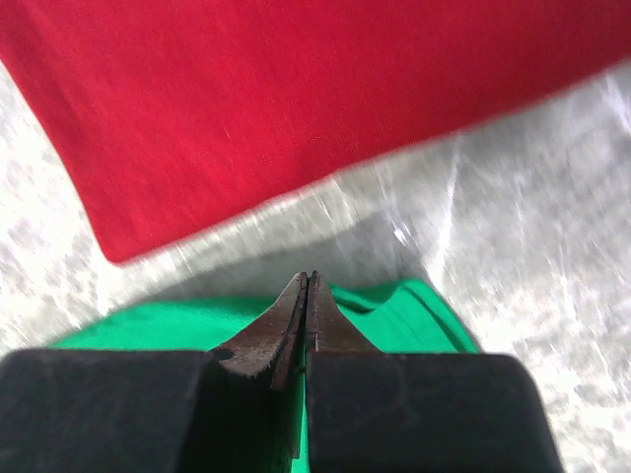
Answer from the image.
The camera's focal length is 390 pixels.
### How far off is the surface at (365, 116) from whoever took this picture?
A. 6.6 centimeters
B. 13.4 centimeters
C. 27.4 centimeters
B.

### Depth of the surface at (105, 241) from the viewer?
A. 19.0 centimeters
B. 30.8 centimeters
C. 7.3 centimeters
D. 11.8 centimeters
A.

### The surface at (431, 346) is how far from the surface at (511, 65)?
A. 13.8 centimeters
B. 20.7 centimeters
A.

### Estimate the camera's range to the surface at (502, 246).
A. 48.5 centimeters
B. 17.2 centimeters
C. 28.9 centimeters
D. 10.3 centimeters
B.

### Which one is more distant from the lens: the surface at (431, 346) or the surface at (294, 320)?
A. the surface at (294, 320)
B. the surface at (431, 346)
B.

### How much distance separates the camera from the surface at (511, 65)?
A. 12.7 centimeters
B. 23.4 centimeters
A.

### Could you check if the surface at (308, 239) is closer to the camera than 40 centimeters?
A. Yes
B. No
A.

